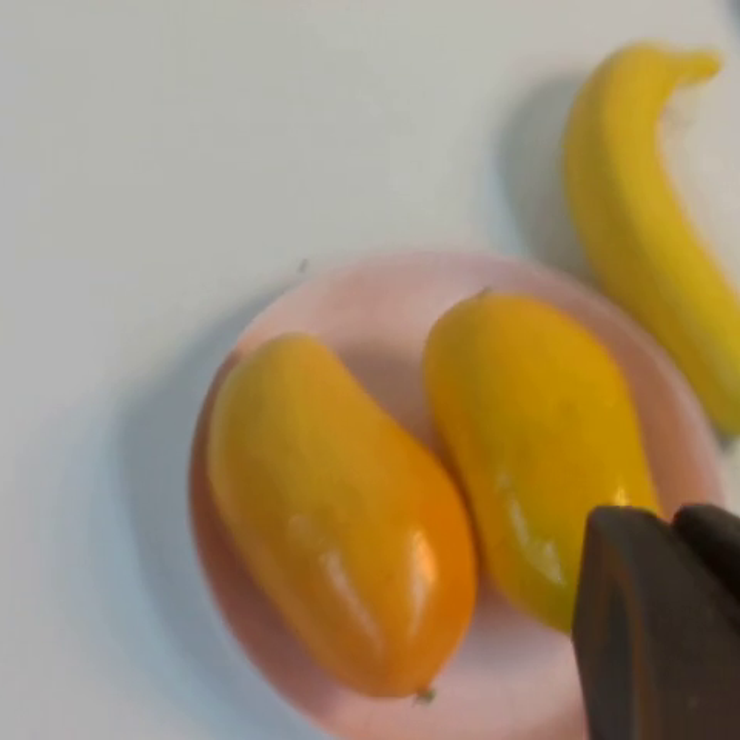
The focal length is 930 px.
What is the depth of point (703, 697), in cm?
7.1
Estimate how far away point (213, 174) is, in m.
0.391
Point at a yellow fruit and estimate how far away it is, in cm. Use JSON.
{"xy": [535, 433], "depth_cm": 27.9}
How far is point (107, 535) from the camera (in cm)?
31.9
